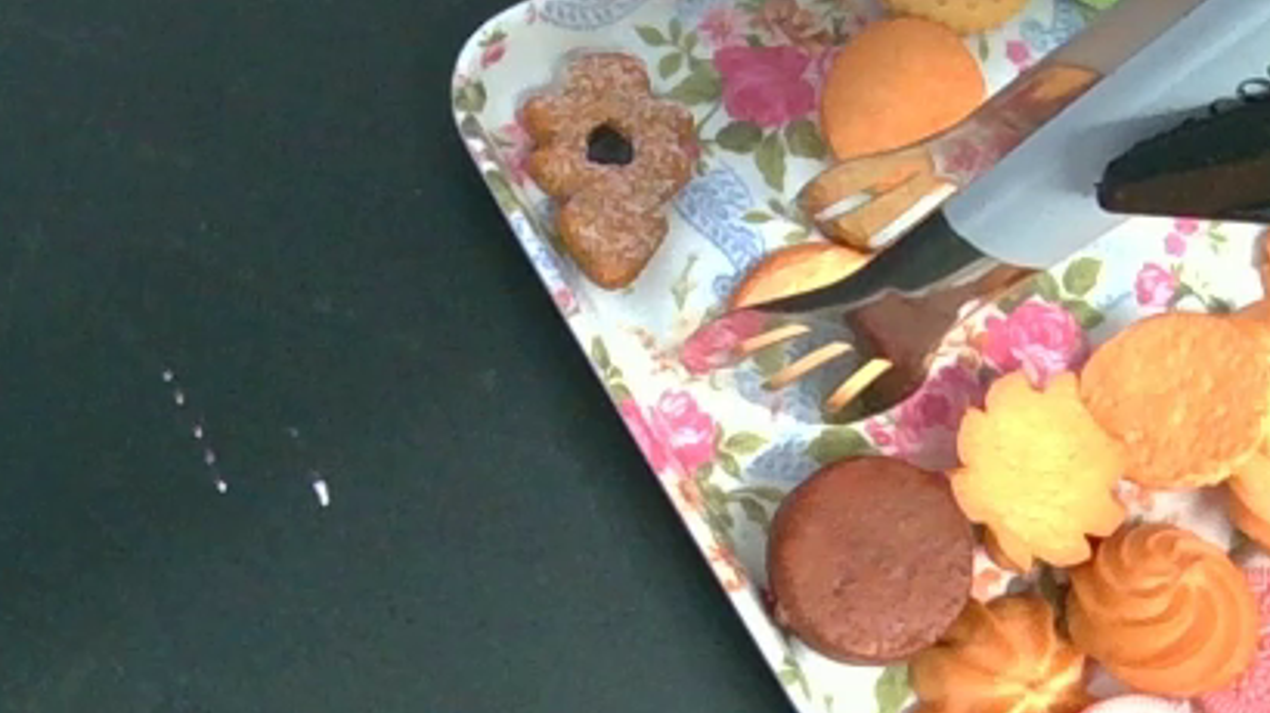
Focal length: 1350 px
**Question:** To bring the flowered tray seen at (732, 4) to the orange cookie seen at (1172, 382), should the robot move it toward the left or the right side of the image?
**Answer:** right

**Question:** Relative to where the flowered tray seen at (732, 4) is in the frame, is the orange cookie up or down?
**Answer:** down

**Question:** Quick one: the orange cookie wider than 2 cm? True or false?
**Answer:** True

